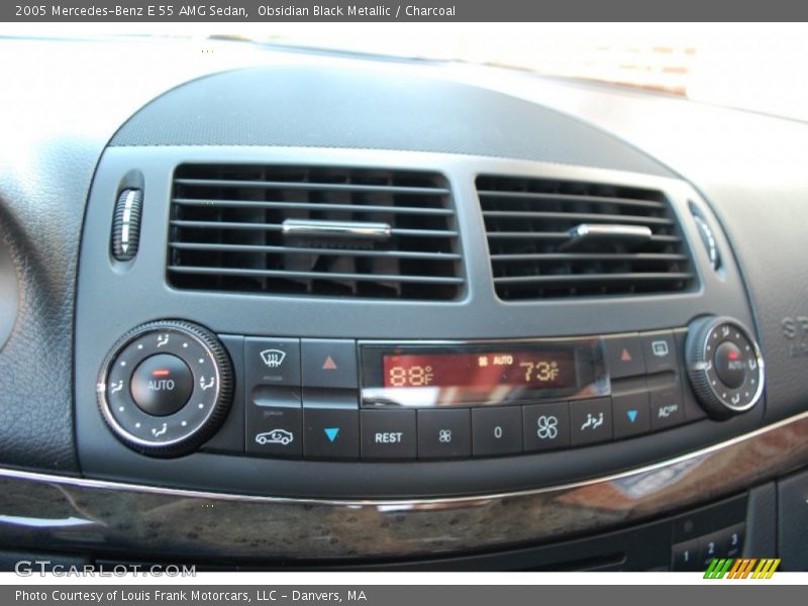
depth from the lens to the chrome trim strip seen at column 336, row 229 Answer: 12.9 in
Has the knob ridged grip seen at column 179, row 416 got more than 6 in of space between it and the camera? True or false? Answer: true
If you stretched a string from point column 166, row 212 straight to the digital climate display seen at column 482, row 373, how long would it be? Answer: 5.4 in
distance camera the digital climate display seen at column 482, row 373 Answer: 13.0 in
